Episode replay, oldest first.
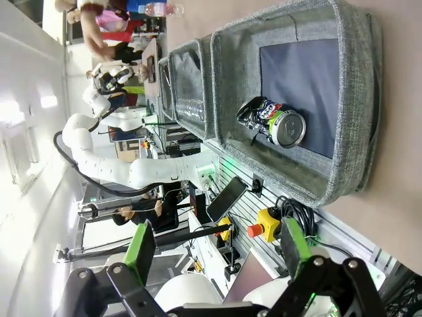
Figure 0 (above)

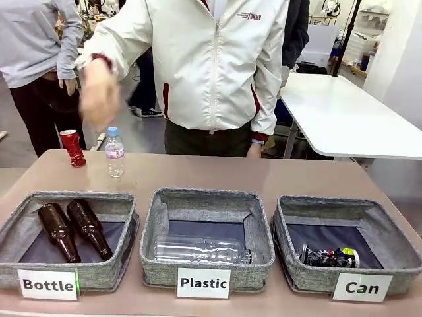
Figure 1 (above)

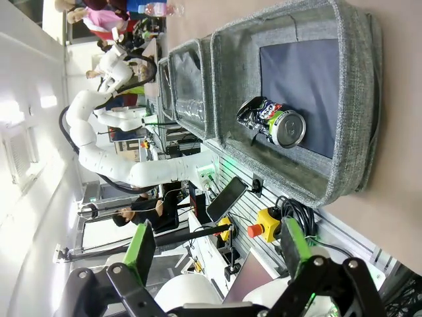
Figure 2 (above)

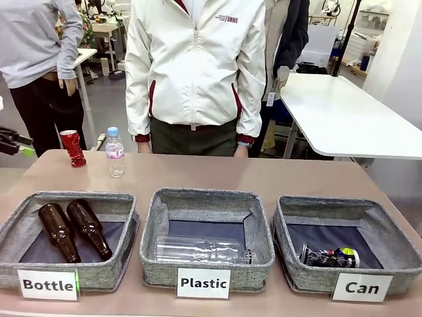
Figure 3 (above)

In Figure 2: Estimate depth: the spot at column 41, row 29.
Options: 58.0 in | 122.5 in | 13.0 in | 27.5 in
122.5 in
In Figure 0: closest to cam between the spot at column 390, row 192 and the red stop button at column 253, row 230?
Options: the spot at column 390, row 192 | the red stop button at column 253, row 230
the spot at column 390, row 192
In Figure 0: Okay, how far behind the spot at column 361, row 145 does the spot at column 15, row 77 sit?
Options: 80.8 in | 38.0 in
80.8 in
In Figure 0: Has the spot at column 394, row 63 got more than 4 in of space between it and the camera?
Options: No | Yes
Yes
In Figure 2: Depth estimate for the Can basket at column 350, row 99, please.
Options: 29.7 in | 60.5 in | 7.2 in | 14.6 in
7.2 in
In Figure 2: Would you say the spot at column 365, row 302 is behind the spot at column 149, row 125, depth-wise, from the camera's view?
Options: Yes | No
No
